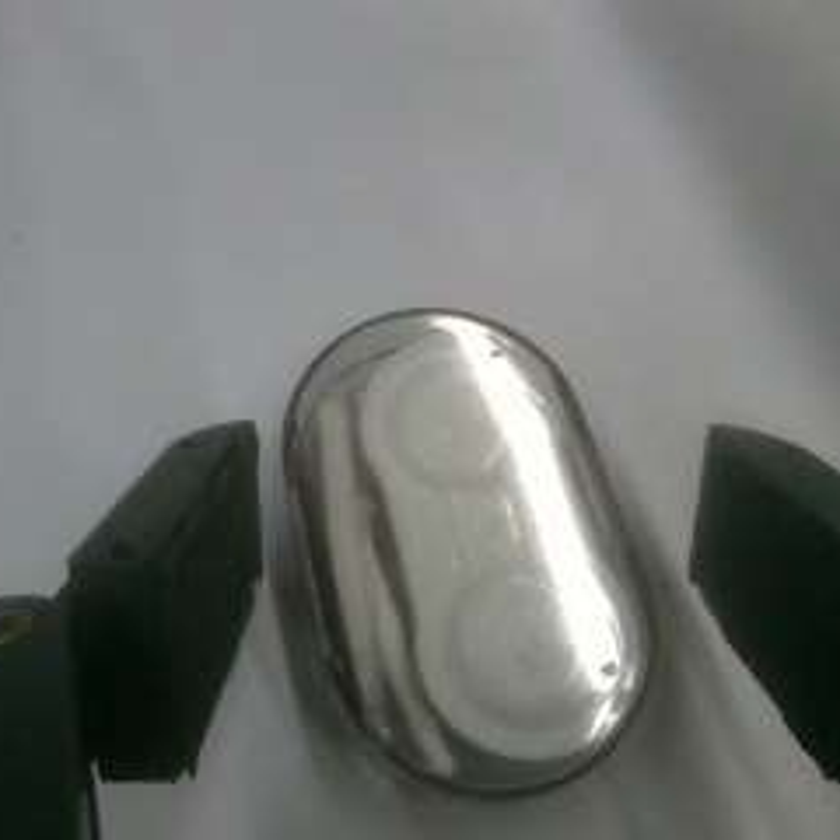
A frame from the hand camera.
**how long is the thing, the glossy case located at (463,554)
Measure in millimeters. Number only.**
63

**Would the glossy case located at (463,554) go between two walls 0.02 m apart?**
Nope.

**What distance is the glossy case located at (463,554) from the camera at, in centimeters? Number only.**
9.4

